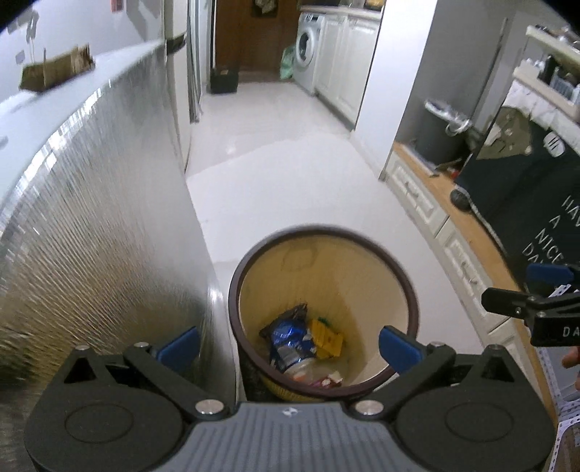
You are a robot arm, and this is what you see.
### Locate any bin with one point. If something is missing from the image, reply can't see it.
(411,290)

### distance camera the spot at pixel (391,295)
about 389 mm

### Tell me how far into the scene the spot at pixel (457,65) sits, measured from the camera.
about 822 mm

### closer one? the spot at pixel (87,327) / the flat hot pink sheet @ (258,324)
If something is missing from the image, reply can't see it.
can't see it

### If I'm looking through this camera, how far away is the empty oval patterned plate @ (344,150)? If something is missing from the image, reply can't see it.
can't see it

